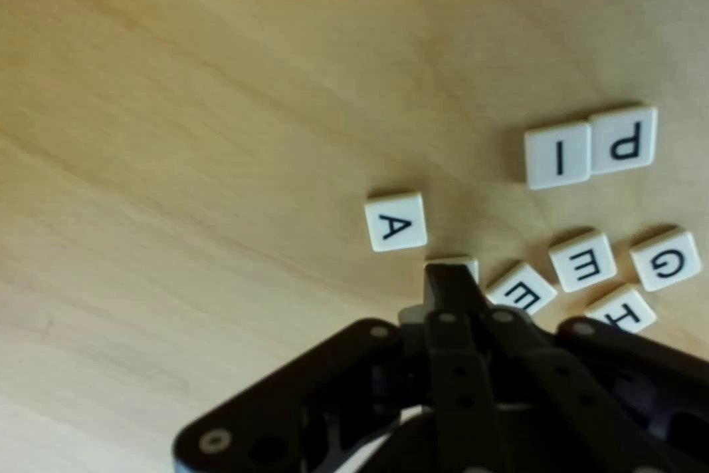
**If the camera rolled a half turn around its lens axis, which side of the image would the tile at pixel (626, 126) be on, right or left?
a. right b. left**
b.

**If pixel rows were numbered from the bottom of the photo upward, which of the tile at pixel (626, 126) or the block at pixel (667, 262) would sit on a higher-numbered row?
a. the block b. the tile**
b.

